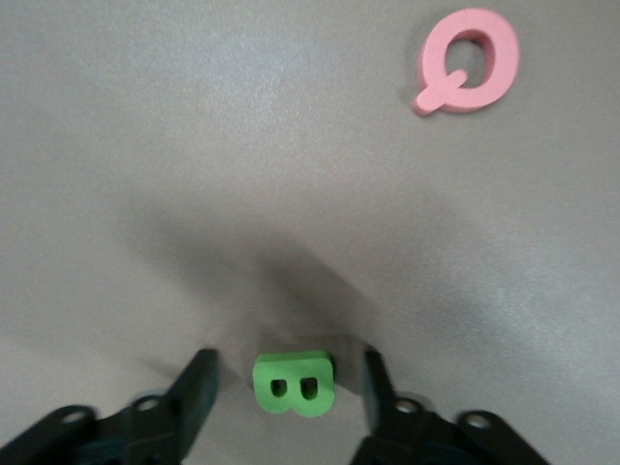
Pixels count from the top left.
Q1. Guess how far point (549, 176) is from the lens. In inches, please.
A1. Depth: 5.5 inches.

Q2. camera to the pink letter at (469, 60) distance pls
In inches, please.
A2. Close to 5.3 inches.

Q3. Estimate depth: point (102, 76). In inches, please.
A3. I'd say 5.3 inches.

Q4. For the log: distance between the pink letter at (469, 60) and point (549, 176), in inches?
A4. Looks like 2.1 inches.

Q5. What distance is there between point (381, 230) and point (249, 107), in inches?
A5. ~2.6 inches

